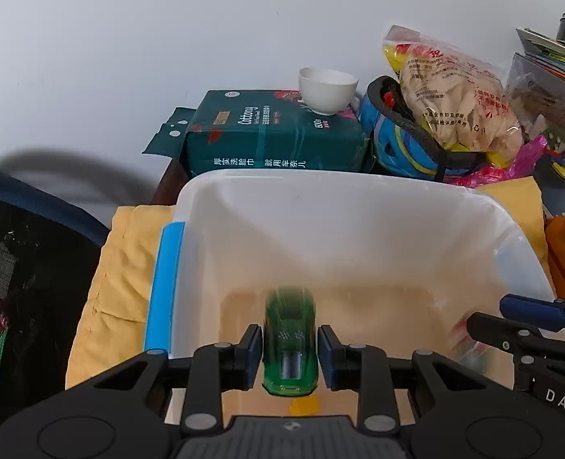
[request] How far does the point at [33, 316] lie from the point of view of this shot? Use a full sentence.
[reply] Seen from the camera, the point at [33, 316] lies at a depth of 39.4 centimetres.
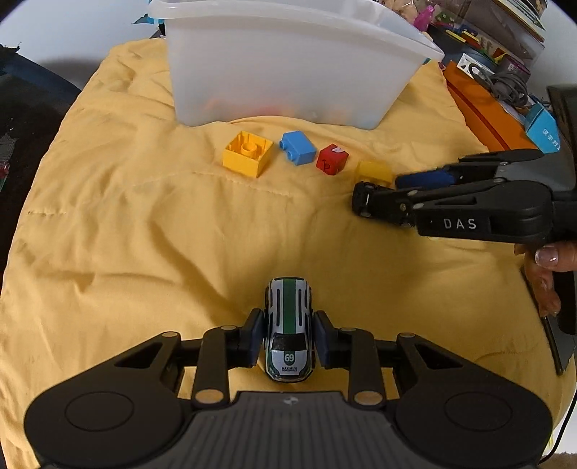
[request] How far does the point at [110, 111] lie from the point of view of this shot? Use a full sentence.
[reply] Seen from the camera, the point at [110, 111] lies at a depth of 21.1 centimetres.
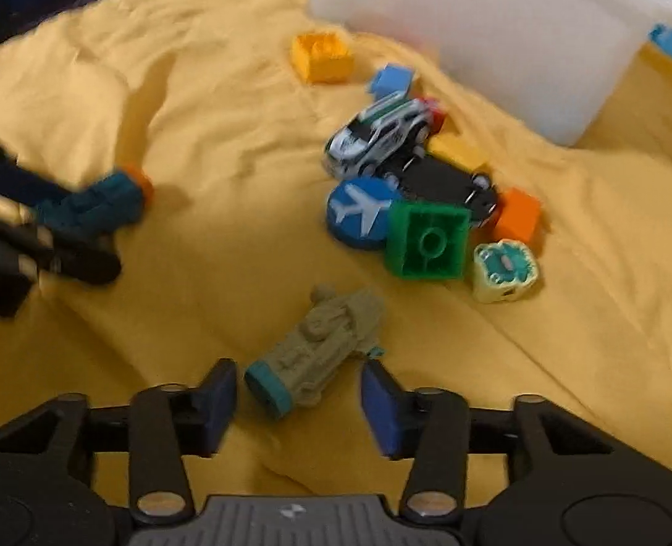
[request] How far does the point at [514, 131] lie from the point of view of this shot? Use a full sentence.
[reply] Seen from the camera, the point at [514, 131] lies at a depth of 27.4 centimetres.
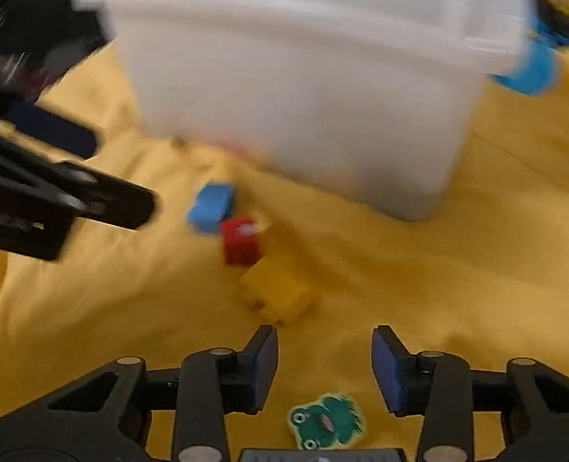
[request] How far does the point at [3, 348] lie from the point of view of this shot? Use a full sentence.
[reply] Seen from the camera, the point at [3, 348] lies at a depth of 19.0 centimetres.
